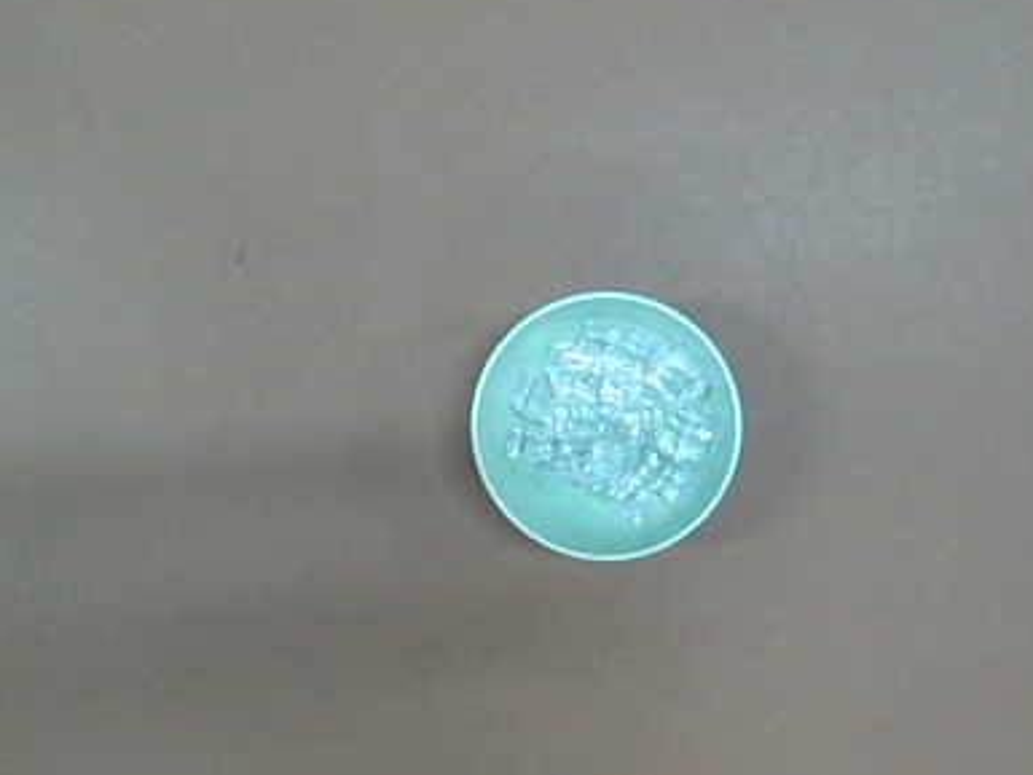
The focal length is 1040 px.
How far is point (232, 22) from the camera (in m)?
0.536
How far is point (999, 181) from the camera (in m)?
0.548
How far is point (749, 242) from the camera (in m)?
0.554
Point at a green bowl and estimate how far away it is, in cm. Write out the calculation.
Pixel: (556, 513)
Endpoints: (485, 366), (728, 487)
Apparent span = sqrt((728 - 485)^2 + (487 - 366)^2) = 271 px
Physical span ≈ 13.7 cm
Depth = focal length * physical span / apparent span = 1040 * 13.7 / 271 = 52.6 cm
